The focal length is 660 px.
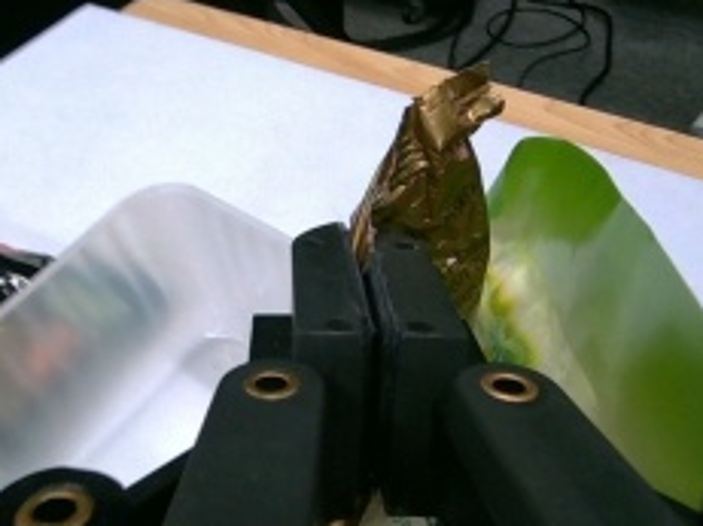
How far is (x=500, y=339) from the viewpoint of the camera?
0.159m

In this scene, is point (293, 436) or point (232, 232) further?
point (232, 232)

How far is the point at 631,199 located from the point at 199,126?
0.877 ft

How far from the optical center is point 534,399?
71 millimetres

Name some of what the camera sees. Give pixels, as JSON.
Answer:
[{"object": "crinkled gold-brown packet", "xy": [433, 174]}, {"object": "clear plastic tray", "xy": [108, 335]}, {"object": "green-and-white packet", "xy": [591, 317]}]

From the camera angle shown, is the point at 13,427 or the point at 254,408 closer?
the point at 254,408

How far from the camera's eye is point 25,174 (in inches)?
16.83

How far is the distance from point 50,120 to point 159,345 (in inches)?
9.53

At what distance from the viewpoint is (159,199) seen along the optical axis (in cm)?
26.1

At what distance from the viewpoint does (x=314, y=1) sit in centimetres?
153.7

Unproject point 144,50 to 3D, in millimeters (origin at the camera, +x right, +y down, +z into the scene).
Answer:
(-165, -170, 512)

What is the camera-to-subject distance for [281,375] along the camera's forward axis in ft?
0.240

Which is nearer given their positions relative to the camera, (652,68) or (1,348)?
(1,348)

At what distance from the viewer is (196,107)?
0.453 meters

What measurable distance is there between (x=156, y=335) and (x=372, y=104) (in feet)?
0.690

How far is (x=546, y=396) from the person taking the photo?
7.1 centimetres

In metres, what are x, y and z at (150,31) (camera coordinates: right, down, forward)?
(-0.166, -0.190, 0.529)

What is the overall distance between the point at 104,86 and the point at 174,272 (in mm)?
260
